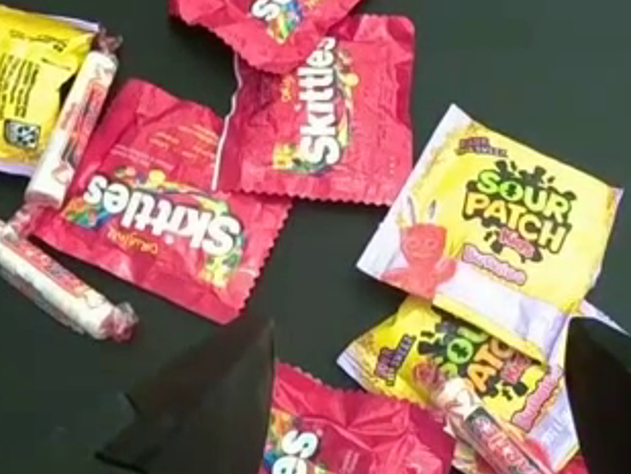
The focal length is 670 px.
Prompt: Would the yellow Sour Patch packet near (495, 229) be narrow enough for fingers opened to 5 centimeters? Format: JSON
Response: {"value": false}

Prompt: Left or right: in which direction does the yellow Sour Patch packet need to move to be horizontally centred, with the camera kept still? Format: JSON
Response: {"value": "left"}

